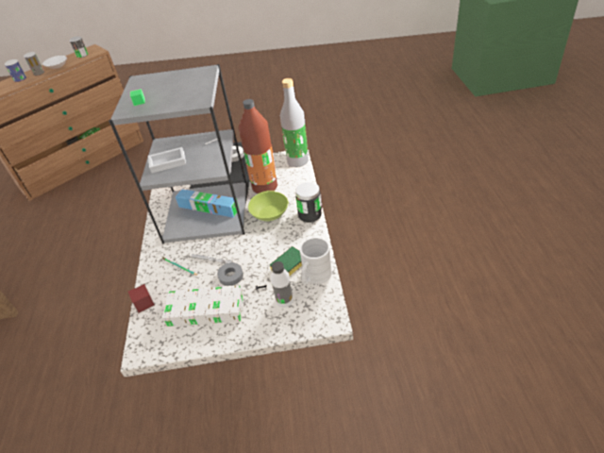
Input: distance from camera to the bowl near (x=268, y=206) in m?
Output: About 1.49 m.
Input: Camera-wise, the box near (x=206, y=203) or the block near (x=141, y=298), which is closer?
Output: That's the block.
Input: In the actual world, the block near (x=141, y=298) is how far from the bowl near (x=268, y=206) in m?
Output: About 0.48 m apart.
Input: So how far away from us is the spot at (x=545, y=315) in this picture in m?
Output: Roughly 2.05 m from the viewpoint.
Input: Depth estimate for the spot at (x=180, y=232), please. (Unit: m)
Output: 1.43 m.
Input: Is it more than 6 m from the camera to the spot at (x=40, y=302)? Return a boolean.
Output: False
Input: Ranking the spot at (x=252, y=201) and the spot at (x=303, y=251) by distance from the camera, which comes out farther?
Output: Probably the spot at (x=252, y=201).
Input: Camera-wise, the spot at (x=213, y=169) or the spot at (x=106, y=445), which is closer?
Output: the spot at (x=213, y=169)
